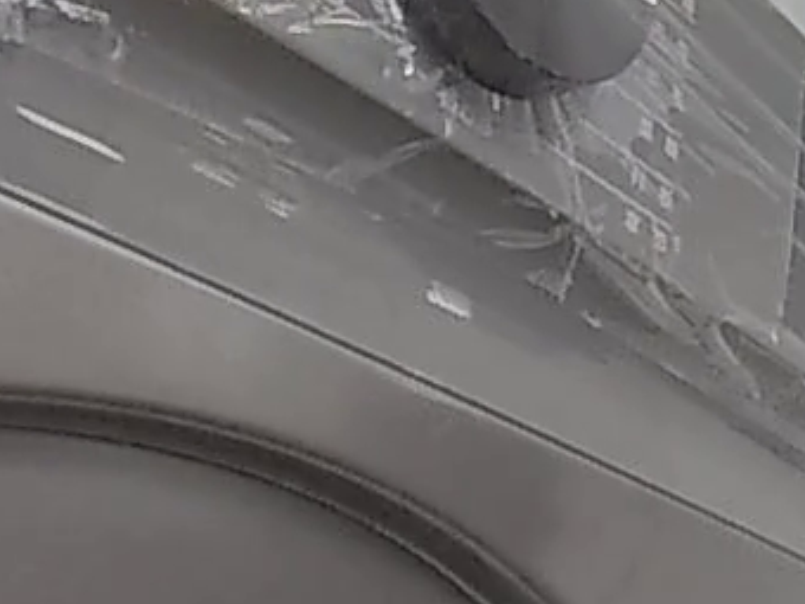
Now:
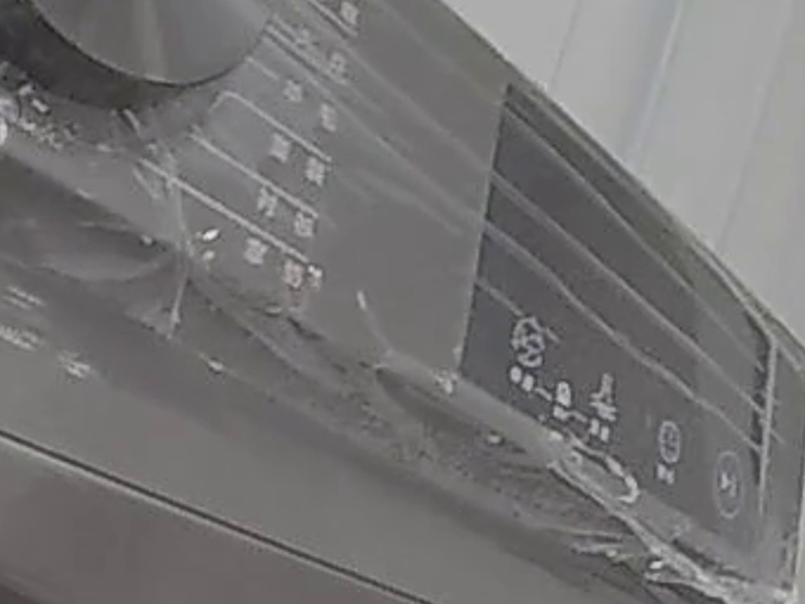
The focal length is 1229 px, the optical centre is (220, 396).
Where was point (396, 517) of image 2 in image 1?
[726, 453]
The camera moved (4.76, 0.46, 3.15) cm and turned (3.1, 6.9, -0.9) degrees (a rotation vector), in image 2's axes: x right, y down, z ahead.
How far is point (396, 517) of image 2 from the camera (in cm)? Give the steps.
Match in image 1: (726, 453)
Lens distortion: too large to triangulate
Depth ≈ 25.6 cm
